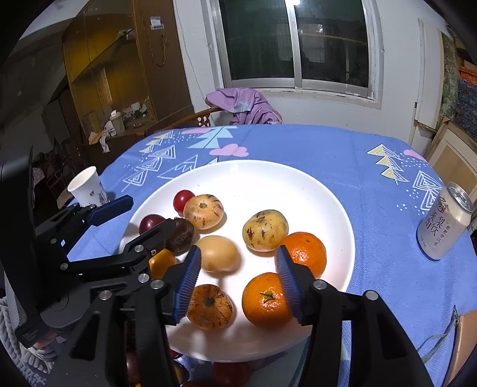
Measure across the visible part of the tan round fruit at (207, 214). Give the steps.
True size ≈ 4.4 cm
Endpoints: (191, 198), (217, 224)
Apparent size = √((217 − 191)² + (224 − 198)²) = 37 px
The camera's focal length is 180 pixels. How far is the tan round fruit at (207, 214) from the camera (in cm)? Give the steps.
Distance from the camera = focal length × true size / apparent size = 180 × 4.4 / 37 = 21.4 cm
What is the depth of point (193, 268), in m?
0.101
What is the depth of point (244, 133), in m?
0.426
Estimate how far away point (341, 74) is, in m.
0.875
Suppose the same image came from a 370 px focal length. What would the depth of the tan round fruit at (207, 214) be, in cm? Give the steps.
Distance from the camera = focal length × true size / apparent size = 370 × 4.4 / 37 = 44.0 cm
